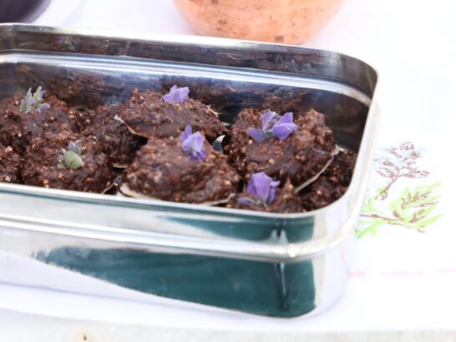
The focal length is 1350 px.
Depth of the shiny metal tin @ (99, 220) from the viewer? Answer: 17.9 inches
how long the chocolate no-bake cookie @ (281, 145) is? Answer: 1.6 inches
